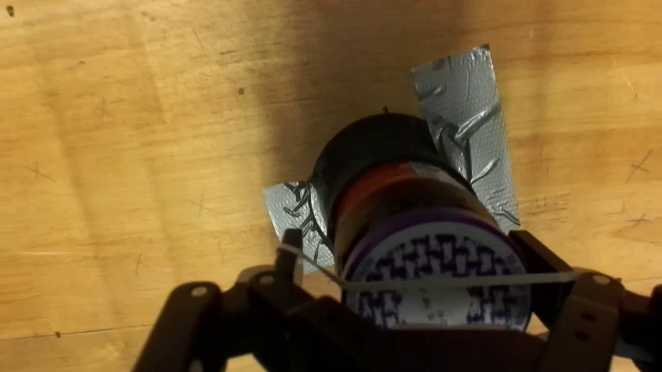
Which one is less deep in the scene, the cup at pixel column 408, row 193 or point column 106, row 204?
cup at pixel column 408, row 193

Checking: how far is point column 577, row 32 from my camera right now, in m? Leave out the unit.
0.226

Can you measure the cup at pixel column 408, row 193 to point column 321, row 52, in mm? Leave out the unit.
123

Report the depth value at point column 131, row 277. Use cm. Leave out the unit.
28.2

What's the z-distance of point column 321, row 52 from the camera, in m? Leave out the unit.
0.232

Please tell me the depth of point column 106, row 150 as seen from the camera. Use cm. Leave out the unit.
25.3

